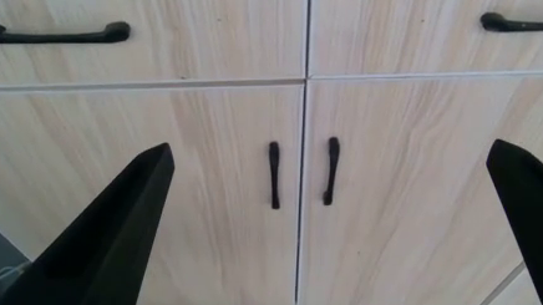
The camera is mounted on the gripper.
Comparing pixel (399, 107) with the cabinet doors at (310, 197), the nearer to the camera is pixel (399, 107).
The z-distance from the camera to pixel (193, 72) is 44.5 centimeters.
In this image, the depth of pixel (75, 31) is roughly 40.0 centimeters.
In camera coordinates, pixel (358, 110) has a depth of 49.3 centimeters.
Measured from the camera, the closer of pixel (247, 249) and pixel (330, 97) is pixel (330, 97).
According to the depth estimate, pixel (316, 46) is 42.6 centimeters from the camera.
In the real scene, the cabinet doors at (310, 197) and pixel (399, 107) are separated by 20.1 centimeters, point to point.
